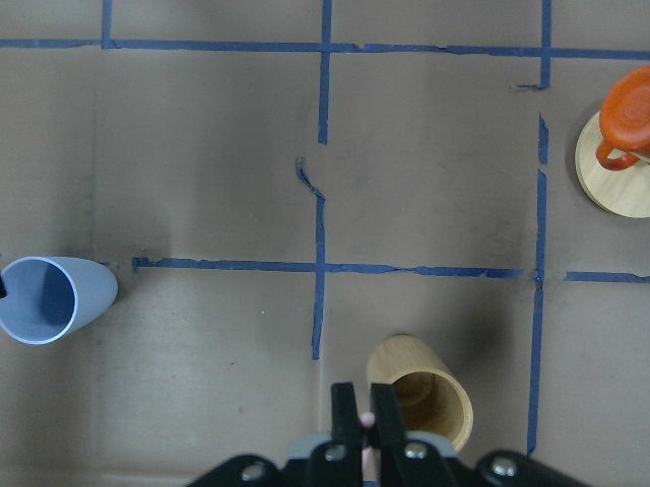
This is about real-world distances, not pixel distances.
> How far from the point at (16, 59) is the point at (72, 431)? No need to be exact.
42 centimeters
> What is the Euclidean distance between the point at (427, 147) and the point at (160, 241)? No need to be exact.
31 centimeters
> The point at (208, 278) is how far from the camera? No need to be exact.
52 centimeters
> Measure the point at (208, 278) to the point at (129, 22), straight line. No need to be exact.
29 centimeters
